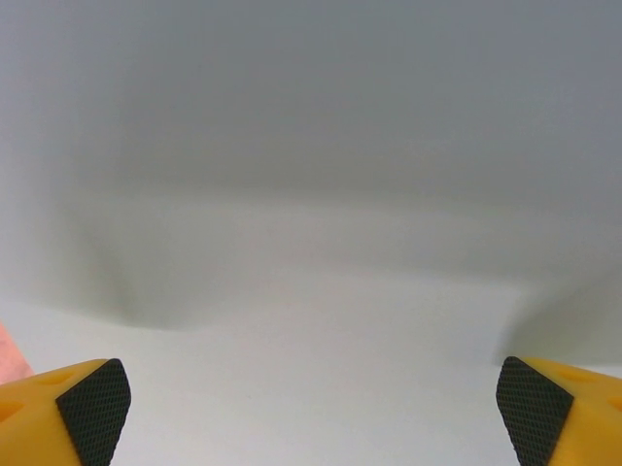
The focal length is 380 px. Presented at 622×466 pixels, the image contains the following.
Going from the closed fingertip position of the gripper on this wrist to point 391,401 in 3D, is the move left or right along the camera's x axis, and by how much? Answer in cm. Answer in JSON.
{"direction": "right", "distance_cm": 2.3}

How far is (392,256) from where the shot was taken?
8.6 centimetres

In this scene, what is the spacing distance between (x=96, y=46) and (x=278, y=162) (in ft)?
0.132

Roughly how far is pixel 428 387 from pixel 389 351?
0.018 m

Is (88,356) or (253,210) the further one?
(88,356)

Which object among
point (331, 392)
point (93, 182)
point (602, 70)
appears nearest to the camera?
point (602, 70)

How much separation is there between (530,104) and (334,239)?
1.79 inches

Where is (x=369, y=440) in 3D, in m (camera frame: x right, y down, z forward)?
(0.020, 0.065, 0.120)

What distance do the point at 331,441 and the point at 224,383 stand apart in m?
0.040

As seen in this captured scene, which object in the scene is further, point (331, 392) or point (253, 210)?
point (331, 392)

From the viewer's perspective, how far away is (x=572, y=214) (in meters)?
0.077

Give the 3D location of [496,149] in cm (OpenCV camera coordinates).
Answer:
(3.6, -1.6, 7.3)

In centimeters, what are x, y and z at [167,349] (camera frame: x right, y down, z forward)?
(-4.0, 3.3, 10.9)

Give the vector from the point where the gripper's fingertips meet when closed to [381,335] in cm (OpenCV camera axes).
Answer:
(1.8, -0.9, 0.5)

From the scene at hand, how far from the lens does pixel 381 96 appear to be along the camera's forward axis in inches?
2.76

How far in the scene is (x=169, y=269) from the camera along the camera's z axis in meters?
0.095

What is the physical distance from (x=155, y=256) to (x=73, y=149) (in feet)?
0.097

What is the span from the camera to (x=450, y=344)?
0.097 metres

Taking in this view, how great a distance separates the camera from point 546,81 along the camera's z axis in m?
0.066

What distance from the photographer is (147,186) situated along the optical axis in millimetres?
84

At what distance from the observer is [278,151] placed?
7.7cm

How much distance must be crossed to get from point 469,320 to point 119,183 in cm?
8.8

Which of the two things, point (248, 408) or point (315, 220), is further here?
point (248, 408)

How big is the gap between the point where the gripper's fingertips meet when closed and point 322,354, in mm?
12

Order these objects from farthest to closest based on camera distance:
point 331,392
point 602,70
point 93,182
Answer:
point 331,392, point 93,182, point 602,70

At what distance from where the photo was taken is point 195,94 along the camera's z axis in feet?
0.241

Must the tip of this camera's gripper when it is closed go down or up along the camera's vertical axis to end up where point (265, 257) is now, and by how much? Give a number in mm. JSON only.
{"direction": "up", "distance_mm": 30}
